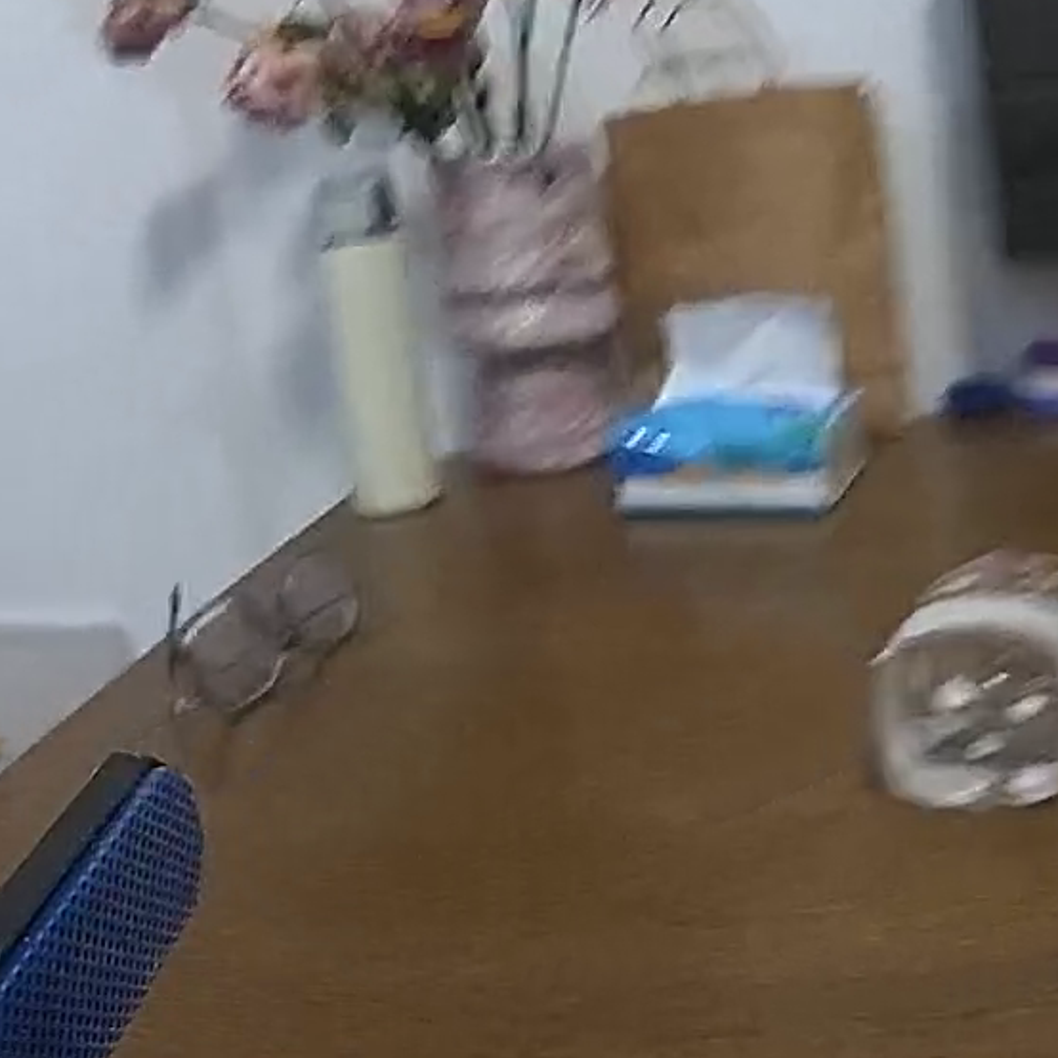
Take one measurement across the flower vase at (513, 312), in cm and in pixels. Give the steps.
Real size ≈ 12.6 cm
Edge pixels: (447, 319), (616, 302)
Size in the image = √((616 − 447)² + (319 − 302)²) = 170 px
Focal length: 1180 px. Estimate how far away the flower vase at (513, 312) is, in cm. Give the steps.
Distance = focal length × real size / size in the image = 1180 × 12.6 / 170 = 87.5 cm
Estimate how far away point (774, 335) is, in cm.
74.9
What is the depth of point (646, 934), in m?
0.32
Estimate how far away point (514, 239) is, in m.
0.83
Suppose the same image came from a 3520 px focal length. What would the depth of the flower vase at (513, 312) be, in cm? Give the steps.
Distance = focal length × real size / size in the image = 3520 × 12.6 / 170 = 260.9 cm
